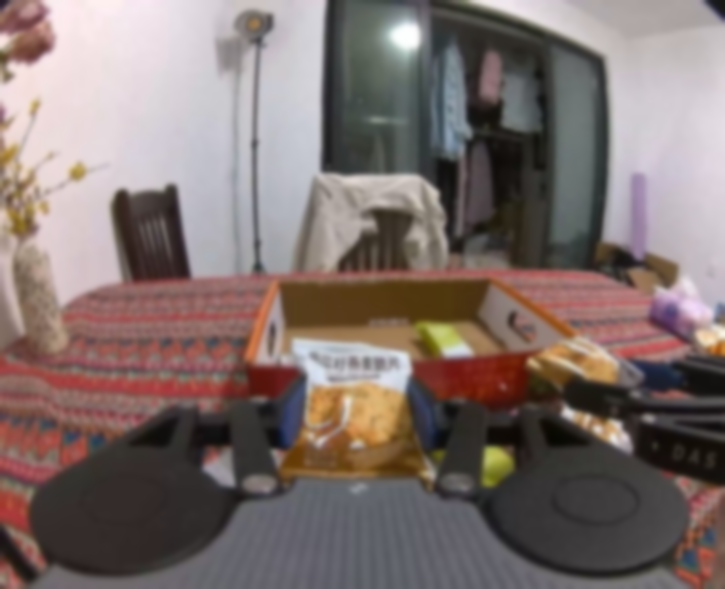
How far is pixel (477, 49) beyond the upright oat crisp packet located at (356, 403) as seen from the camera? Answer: around 2.05 m
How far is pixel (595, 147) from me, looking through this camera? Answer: around 2.09 m
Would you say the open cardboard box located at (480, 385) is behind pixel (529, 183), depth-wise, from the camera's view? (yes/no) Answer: no
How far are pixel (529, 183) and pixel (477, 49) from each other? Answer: around 1.78 m
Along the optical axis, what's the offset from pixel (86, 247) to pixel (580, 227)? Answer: around 1.76 m
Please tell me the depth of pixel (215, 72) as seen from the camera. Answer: around 1.34 m
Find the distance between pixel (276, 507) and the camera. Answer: around 0.05 m
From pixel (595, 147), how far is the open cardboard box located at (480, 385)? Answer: around 2.92 m
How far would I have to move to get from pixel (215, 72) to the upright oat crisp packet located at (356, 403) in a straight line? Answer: around 1.87 m
